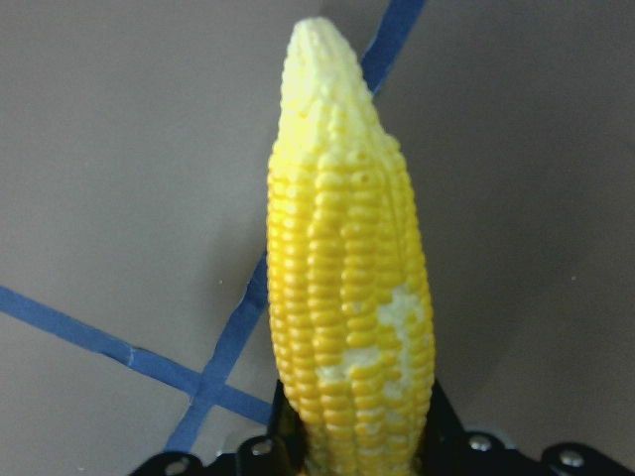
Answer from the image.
Between the spot at 585,401 and the spot at 116,395, how far is it (m)? No need to be exact.
=> approx 0.19 metres
Where along the depth axis is the spot at 3,418, counting from the camera (m)? No need to be exact.
=> Approximately 0.18 metres.
What distance separates the spot at 255,343 from the spot at 3,418 (m)? No need to be exact.
=> Around 0.11 metres, point to point.
Measure the spot at 483,424 to the spot at 191,380, straight line. Answer in m. No need to be exact.
=> It's about 0.12 metres.
Checking: how far is the spot at 191,380 from my camera right now (m)? No need to be exact.
=> I'd estimate 0.18 metres.
